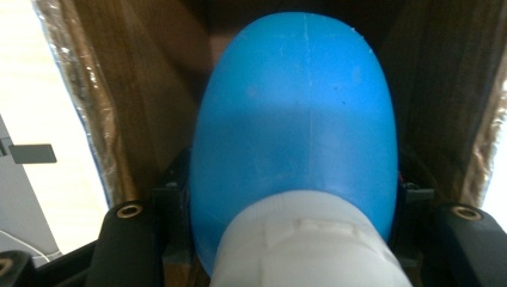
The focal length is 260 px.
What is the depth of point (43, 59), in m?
0.226
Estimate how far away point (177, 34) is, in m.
0.107
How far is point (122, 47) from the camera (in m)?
0.060
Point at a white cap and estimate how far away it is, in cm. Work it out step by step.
Location: (301, 240)
Edge pixels: (221, 238), (380, 238)
Span in pixels = 380 - 221 = 159 px
Physical span ~ 3.4 cm
Depth = focal length * physical span / span in pixels = 260 * 3.4 / 159 = 5.6 cm
